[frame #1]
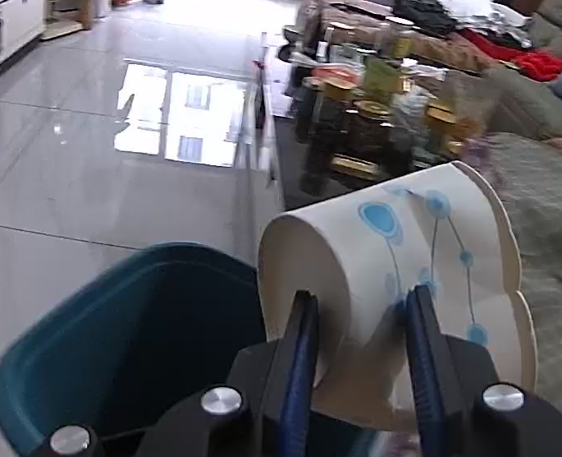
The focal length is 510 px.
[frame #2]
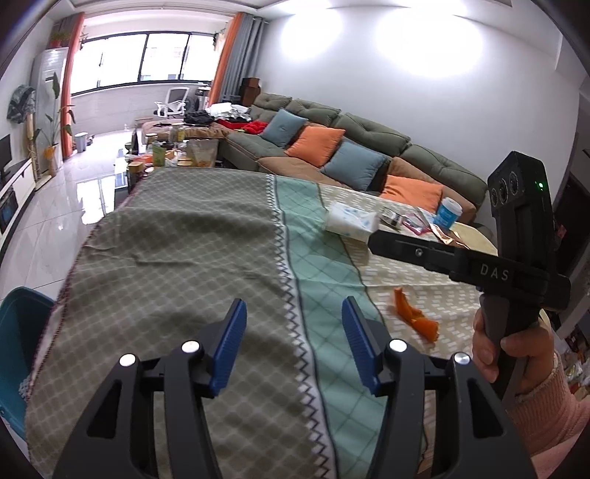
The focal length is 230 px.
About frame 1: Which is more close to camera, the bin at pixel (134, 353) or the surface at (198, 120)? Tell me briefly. the bin at pixel (134, 353)
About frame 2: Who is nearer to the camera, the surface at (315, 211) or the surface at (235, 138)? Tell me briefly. Looks like the surface at (315, 211).
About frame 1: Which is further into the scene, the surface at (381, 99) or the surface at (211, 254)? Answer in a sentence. The surface at (381, 99) is farther.
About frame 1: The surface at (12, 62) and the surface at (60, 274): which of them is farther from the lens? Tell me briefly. The surface at (12, 62), I'd say.
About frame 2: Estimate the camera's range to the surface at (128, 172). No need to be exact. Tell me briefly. Around 30 inches.
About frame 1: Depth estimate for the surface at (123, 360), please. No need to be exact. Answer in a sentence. It's about 14 inches away.
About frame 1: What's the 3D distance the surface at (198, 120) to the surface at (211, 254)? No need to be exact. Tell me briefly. ~71 inches
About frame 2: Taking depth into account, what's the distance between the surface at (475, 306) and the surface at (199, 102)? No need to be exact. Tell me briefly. About 188 inches.
